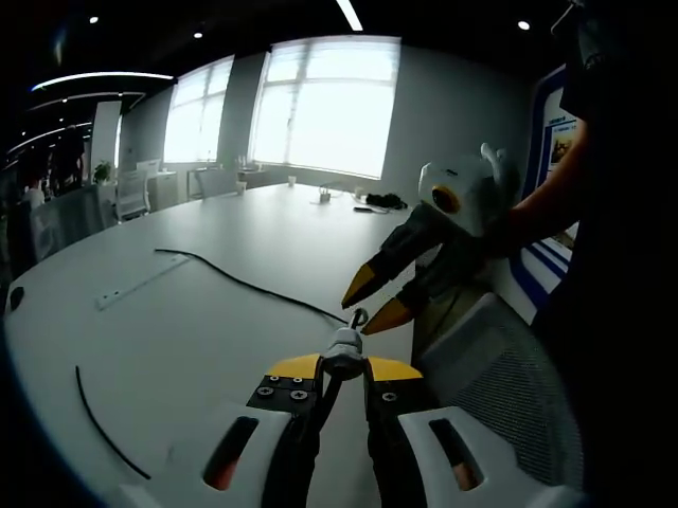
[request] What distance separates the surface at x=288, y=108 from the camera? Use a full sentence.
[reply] The camera's distance to the surface at x=288, y=108 comes out to 2.41 m.
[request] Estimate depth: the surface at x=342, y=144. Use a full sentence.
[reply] From the lens, the surface at x=342, y=144 is about 2.38 m away.
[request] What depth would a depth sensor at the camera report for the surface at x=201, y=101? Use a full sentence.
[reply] From the viewpoint of this photo, the surface at x=201, y=101 is 2.74 m away.
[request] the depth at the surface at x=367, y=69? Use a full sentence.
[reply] Relative to the camera, the surface at x=367, y=69 sits at a depth of 1.92 m.
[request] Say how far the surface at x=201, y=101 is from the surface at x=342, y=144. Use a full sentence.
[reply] The 3D distance between the surface at x=201, y=101 and the surface at x=342, y=144 comes to 3.02 m.
